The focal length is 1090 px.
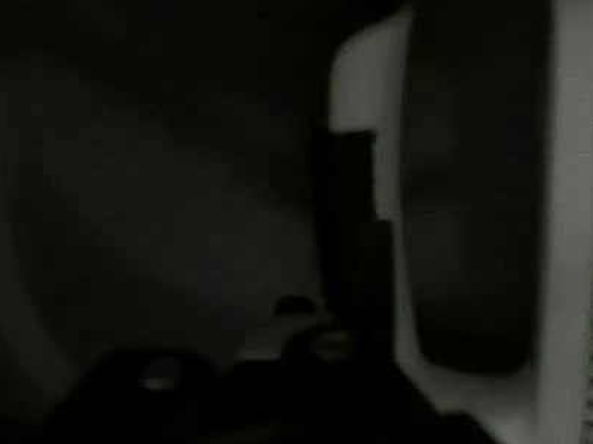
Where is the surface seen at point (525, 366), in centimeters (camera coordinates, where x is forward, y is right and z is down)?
(24.1, 5.1, 3.2)

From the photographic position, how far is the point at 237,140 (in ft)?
0.781

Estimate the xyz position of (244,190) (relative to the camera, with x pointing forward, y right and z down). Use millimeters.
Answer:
(244, -11, -7)

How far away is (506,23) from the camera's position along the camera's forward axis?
0.219m

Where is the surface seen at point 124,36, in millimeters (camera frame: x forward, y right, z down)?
(220, -34, -37)

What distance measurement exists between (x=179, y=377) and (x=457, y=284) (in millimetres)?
138

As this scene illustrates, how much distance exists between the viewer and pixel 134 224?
9.44 inches

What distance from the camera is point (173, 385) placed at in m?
0.119

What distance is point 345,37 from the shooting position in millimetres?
226

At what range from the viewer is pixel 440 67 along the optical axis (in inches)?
8.96

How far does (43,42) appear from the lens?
21.3 centimetres

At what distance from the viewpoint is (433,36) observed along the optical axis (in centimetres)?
22.4

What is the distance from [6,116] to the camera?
8.45 inches
